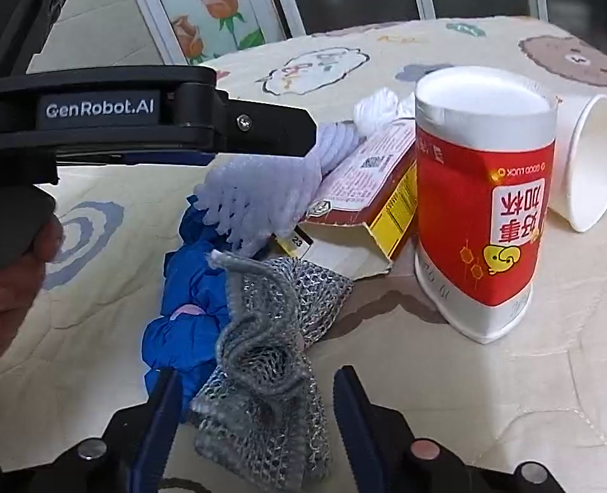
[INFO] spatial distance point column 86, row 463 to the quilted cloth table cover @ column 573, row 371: 17 centimetres
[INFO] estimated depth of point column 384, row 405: 13 centimetres
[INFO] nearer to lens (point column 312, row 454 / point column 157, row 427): point column 157, row 427
